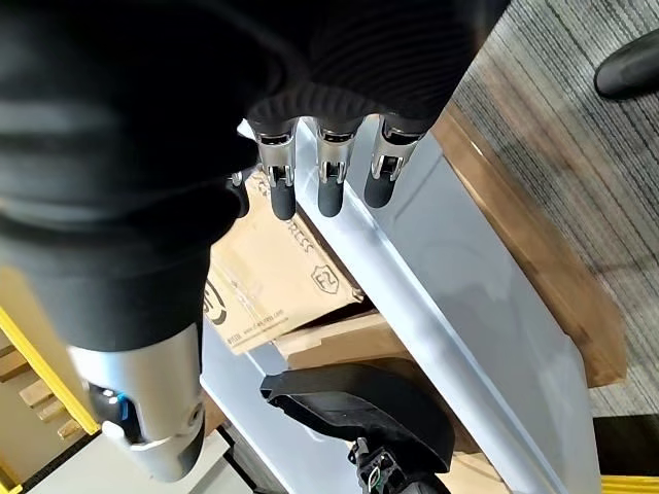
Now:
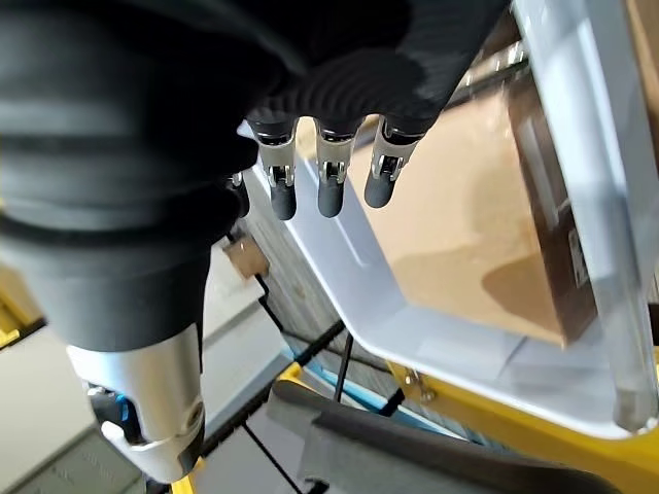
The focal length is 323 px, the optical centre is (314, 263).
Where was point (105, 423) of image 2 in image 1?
on the gripper
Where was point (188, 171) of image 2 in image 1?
on the gripper
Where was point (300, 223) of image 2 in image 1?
[240, 409]
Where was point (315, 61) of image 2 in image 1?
on the gripper
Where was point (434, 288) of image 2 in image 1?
hidden
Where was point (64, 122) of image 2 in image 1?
on the gripper
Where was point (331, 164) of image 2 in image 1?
on the gripper
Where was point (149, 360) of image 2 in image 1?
on the gripper
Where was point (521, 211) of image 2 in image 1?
hidden
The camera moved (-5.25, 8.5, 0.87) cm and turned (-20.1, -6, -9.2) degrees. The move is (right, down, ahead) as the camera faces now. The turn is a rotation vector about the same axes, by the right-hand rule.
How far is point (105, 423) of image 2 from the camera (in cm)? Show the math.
Match in image 1: it moves with the camera, so can't triangulate
Depth by eye ≈ 7.1 cm
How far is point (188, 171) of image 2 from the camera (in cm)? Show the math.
Match in image 1: it moves with the camera, so can't triangulate
Depth by eye ≈ 5.2 cm
